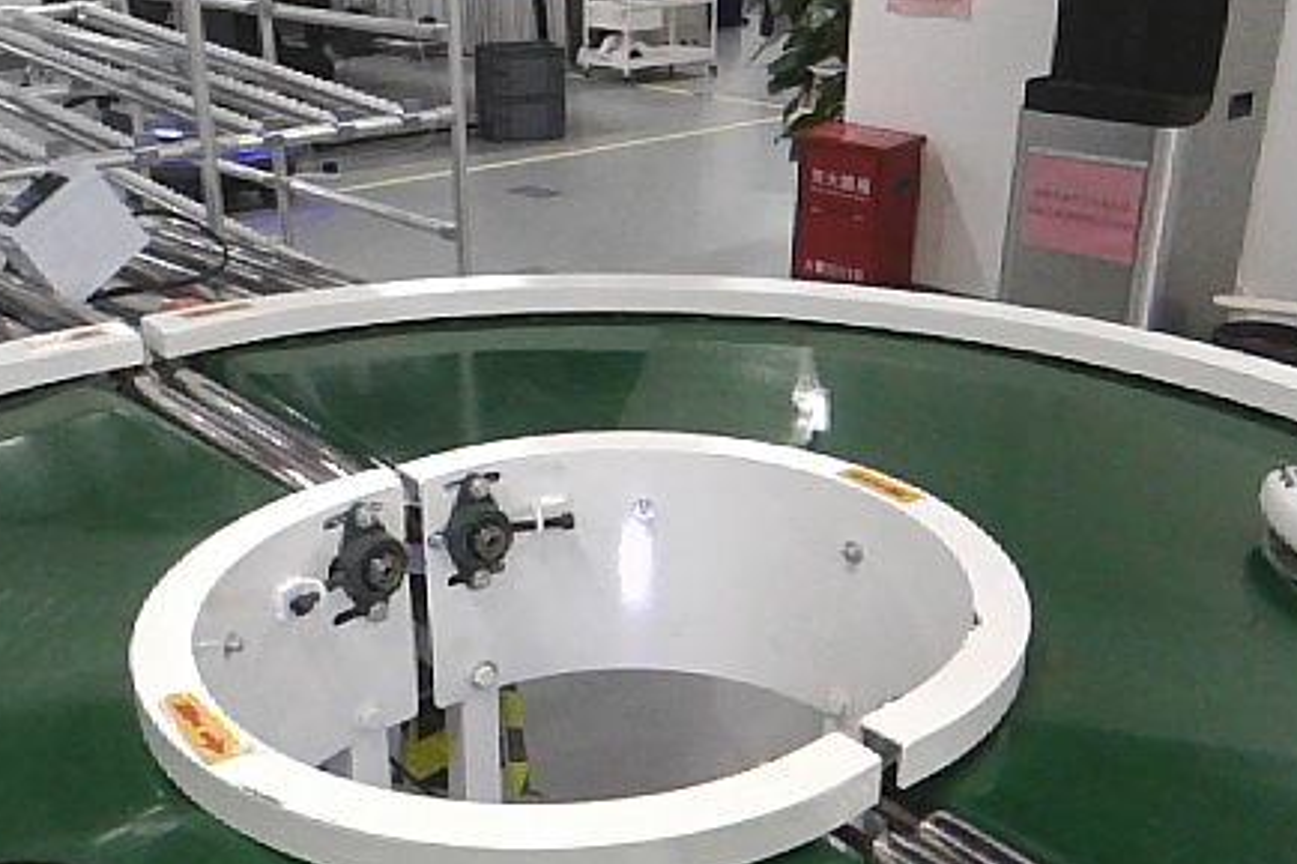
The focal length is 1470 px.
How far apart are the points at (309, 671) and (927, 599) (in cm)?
50.8
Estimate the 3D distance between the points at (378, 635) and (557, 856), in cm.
51.4
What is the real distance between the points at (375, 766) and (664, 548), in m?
0.328
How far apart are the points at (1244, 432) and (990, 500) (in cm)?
42.1
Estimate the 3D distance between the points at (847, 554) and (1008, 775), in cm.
36.7
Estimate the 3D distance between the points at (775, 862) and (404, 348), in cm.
109.0
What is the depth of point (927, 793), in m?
0.910
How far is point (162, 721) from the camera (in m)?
0.922
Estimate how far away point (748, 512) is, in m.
1.313
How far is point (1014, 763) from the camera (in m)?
0.939
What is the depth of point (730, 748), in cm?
243.5
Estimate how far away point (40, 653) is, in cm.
106.5
